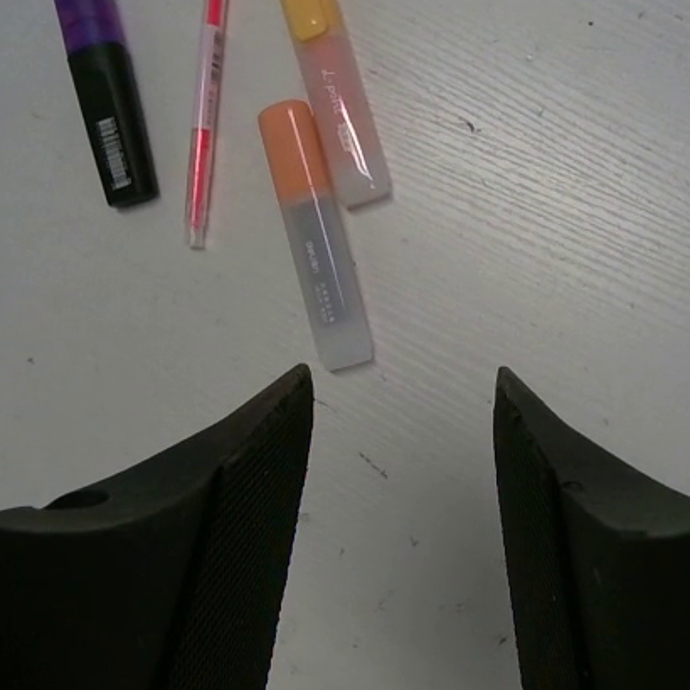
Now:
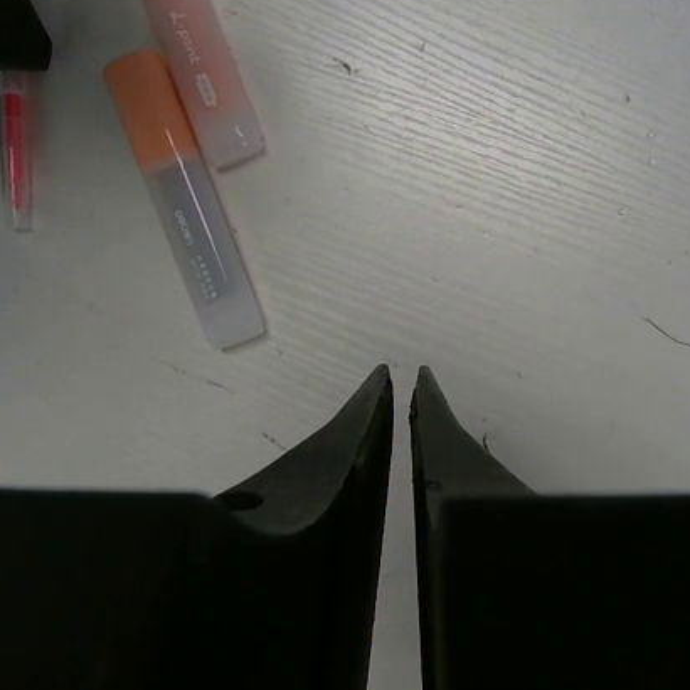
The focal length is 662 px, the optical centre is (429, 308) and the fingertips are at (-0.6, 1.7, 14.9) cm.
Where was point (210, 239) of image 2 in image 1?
[333, 270]
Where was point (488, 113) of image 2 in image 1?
[597, 176]
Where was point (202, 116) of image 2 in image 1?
[339, 160]
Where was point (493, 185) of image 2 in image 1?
[596, 243]
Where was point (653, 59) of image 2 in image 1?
out of view
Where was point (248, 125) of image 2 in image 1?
[377, 171]
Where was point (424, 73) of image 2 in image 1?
[541, 136]
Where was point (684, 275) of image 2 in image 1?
out of view
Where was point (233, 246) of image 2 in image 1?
[352, 278]
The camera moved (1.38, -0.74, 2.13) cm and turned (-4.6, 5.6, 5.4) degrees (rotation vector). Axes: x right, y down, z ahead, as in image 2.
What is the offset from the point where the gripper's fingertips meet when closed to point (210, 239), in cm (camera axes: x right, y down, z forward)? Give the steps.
In image 1: (333, 270)
Lens distortion: small
Without the rotation = (333, 270) rotated by (4.6, -5.6, -5.4) degrees = (259, 228)
Disparity in x = 259 - 210 = 49 px
Pixels from centre = 259 - 429 = -170 px
Depth = (focal length · move right - pixels from centre · move ahead) / disparity = (662 · 1.38 - (-170) · 2.13) / 49 = (913.56 - (-362.1)) / 49 = 1275.66 / 49 = 26.0 cm
Right of the camera = (x - centre x) · depth / focal length = (210 - 429) · 26.0 / 662 = -8.6 cm
Down from the camera = (y - centre y) · depth / focal length = (239 - 308) · 26.0 / 662 = -2.7 cm
Offset = (right, down, depth) - fingertips = (-8.6, -2.7, 26.0) - (-0.6, 1.7, 14.9) = (-8.0, -4.4, 11.1) cm
Would closing now pinch that exact spot? no
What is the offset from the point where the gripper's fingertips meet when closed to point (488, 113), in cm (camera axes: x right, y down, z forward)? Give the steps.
In image 1: (597, 176)
Lens distortion: small
Without the rotation = (597, 176) rotated by (4.6, -5.6, -5.4) degrees = (517, 110)
Disparity in x = 517 - 488 = 29 px
Pixels from centre = 517 - 429 = 88 px
Depth = (focal length · move right - pixels from centre · move ahead) / disparity = (662 · 1.38 - 88 · 2.13) / 29 = (913.56 - 187.44) / 29 = 726.12 / 29 = 25.0 cm
Right of the camera = (x - centre x) · depth / focal length = (488 - 429) · 25.0 / 662 = 2.2 cm
Down from the camera = (y - centre y) · depth / focal length = (113 - 308) · 25.0 / 662 = -7.4 cm
Offset = (right, down, depth) - fingertips = (2.2, -7.4, 25.0) - (-0.6, 1.7, 14.9) = (2.8, -9.1, 10.1) cm
Would closing now pinch that exact spot? no
